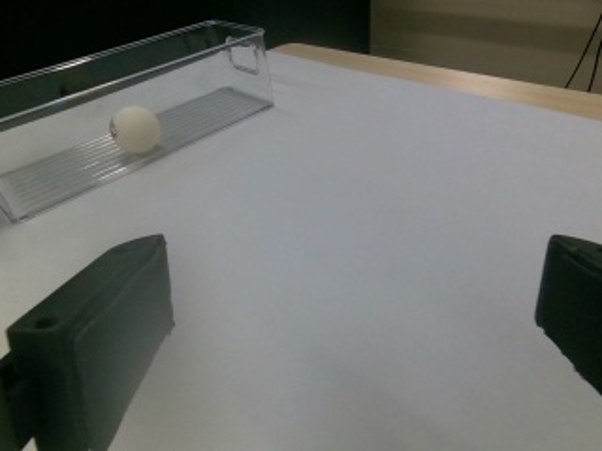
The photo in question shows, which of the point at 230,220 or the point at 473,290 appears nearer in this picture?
the point at 473,290

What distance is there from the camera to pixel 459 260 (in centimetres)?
21.9

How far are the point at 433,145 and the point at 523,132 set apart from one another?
0.235ft

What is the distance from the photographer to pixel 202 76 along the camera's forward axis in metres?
0.349

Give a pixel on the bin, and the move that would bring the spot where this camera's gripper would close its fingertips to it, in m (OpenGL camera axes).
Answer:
(106, 104), offset (-0.158, 0.099, -0.197)

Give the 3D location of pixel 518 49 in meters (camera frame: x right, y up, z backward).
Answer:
(0.741, 0.600, -1.359)

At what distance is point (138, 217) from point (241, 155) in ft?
0.325

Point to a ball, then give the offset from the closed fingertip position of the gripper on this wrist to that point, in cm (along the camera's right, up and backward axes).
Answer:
(136, 128), offset (-14.5, 8.6, -22.0)

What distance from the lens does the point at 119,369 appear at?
0.227 feet

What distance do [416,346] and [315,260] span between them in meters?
0.077

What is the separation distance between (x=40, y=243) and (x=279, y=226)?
0.550ft

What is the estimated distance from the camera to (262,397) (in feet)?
0.572

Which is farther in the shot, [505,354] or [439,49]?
[439,49]

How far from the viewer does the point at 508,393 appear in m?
0.159

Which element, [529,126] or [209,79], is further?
[209,79]

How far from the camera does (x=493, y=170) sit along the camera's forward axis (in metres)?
0.280

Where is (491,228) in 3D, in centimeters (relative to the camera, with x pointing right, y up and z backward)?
(11.2, -0.2, -23.5)

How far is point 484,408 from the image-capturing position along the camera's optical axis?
0.512 ft

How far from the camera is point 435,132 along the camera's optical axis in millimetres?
332
